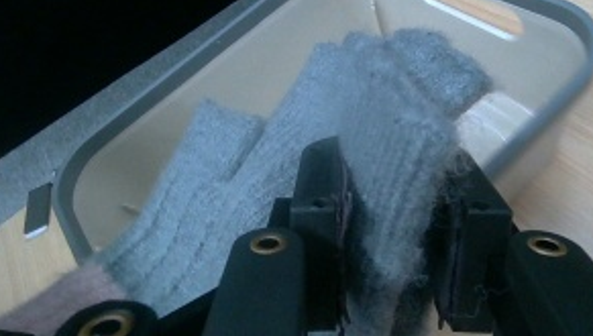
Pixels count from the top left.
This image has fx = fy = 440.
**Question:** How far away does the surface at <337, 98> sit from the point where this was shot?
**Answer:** 12.2 cm

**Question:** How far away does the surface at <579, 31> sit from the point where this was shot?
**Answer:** 20.1 cm

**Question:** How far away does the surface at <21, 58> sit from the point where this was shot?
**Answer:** 84.3 cm

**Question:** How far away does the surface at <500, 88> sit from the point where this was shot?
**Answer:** 28.5 cm

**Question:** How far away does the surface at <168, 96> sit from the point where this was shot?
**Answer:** 29.1 cm

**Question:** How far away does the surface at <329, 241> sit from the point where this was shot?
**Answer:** 7.7 cm

